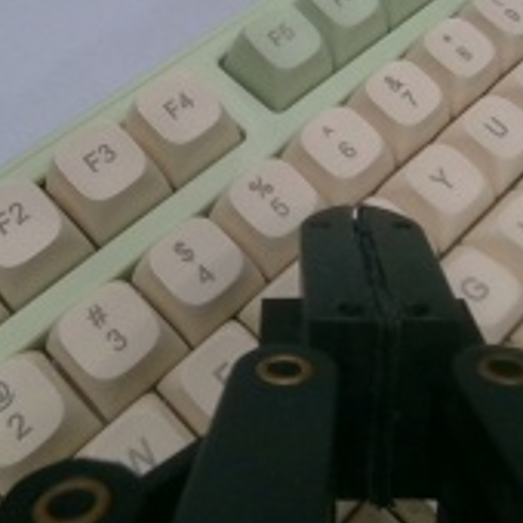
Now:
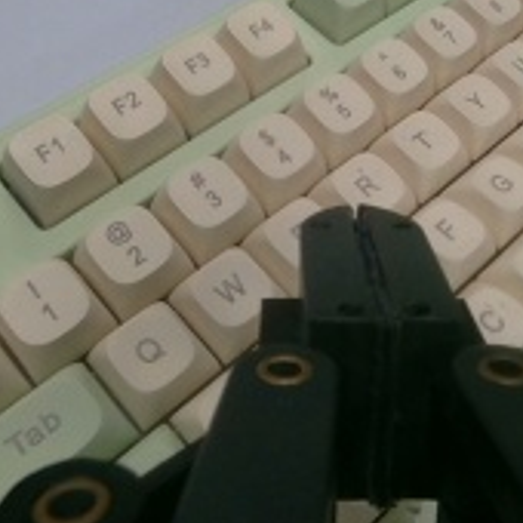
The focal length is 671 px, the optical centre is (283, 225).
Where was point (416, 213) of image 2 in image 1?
hidden
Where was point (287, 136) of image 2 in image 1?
[210, 248]
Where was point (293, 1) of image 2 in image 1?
[223, 60]
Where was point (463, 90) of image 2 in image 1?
[425, 166]
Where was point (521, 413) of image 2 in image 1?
on the gripper
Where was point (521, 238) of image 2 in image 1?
hidden
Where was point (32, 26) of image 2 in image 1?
out of view
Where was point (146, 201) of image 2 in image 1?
[40, 338]
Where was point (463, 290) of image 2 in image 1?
hidden
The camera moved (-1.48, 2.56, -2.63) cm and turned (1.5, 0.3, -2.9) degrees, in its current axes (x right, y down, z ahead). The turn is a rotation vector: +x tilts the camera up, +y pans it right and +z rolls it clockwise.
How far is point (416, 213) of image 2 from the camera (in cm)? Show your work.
In image 1: hidden, so can't triangulate
Depth ≈ 14.4 cm
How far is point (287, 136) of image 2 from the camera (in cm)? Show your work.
In image 1: (210, 248)
Lens distortion: small
Without the rotation = (210, 248) rotated by (-1.5, -0.3, 2.9) degrees = (205, 262)
Parallax in y = 262 − 136 = 126 px
Pixels from centre = 262 − 225 = 37 px
Depth = (focal length × move down − pixels from centre × move ahead) / parallax = (671 × 2.56 − 37 × (-2.63)) / 126 = (1717.76 − (-97.31)) / 126 = 1815.07 / 126 = 14.4 cm
